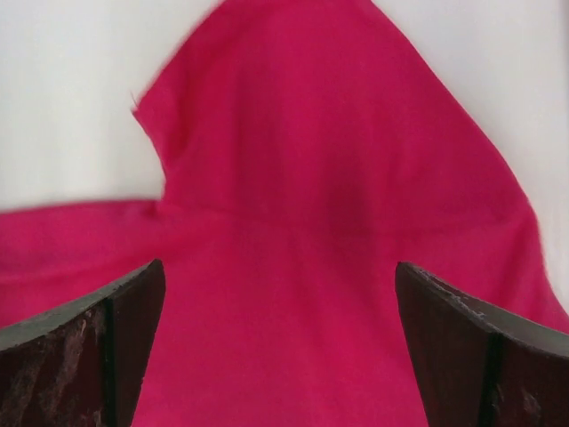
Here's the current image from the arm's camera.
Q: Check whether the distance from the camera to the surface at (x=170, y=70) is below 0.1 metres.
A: no
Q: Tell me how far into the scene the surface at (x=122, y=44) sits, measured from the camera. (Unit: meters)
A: 0.246 metres
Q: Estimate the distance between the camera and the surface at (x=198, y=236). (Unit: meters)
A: 0.237 metres
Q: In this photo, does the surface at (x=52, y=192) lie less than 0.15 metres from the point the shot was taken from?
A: no
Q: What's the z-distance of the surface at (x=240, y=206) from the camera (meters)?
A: 0.234 metres
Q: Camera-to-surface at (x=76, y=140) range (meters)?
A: 0.251 metres
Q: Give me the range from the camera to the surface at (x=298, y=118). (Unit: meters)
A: 0.228 metres
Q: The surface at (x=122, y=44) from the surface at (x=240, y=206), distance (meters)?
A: 0.131 metres
